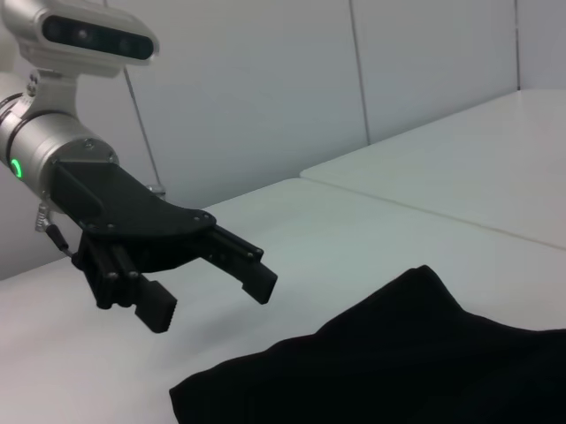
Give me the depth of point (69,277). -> roughly 68.0cm
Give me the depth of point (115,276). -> roughly 32.3cm
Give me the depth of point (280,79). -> roughly 90.5cm
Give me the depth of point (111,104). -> roughly 78.4cm
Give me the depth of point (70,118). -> roughly 42.2cm
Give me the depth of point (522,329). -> roughly 39.6cm
